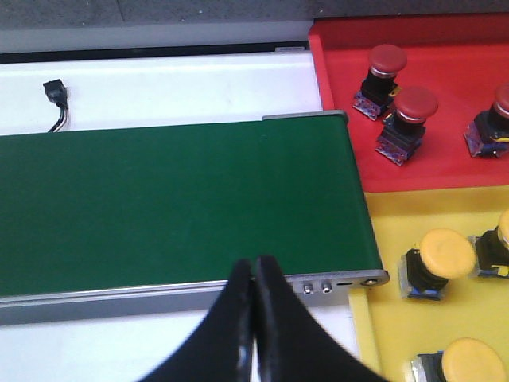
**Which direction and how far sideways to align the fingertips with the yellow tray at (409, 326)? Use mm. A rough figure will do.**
Laterally, the yellow tray lies away from the gripper tips by 125mm right.

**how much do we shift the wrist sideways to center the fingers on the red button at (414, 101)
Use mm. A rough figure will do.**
In the left-right direction, the red button at (414, 101) is displaced from the claw by 142mm right.

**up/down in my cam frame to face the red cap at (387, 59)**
To be aimed dead at the red cap at (387, 59), I should move in my camera view up.

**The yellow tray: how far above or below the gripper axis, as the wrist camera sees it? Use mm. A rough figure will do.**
In the eye-in-hand camera, the up/down gap between the gripper's aim and the yellow tray is 155mm down.

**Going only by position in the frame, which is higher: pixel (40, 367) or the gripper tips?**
The gripper tips are higher in the frame.

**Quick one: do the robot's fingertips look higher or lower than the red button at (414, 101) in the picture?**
The robot's fingertips are lower in the picture.

